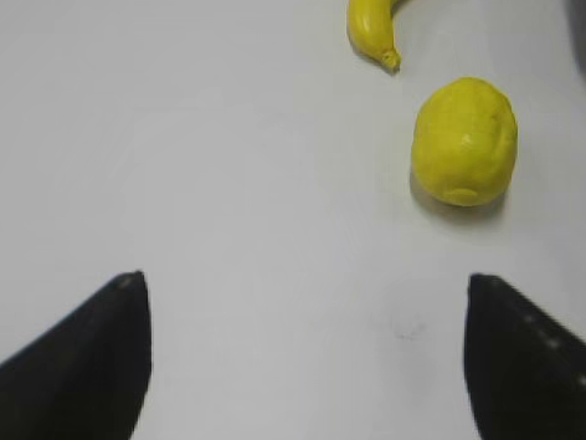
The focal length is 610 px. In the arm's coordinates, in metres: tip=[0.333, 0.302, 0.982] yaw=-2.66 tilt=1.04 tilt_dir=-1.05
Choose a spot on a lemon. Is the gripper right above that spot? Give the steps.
Lemon: at (464, 142)
Going straight down, the gripper lands: below the image
Error right in the image ≈ 0.079 m
Error up in the image ≈ 0.160 m
Image right, in the arm's axes = (cos(yaw), sin(yaw)) = (cos(-2.66), sin(-2.66)) = (-0.886, -0.463)
Image up, in the arm's axes = (-sin(yaw), cos(yaw)) = (0.463, -0.886)
Move = error right × image right + error up × image up = 0.079 × (-0.886, -0.463) + 0.160 × (0.463, -0.886) = (0.004, -0.178) m
New position = tip + move = (0.333, 0.302) + (0.004, -0.178) = (0.337, 0.124) m
Length of the move = √(0.004² + (-0.178)²) = 0.178 m
Lined up (within 0.02 m)? 0.178 ≥ 0.02, so no
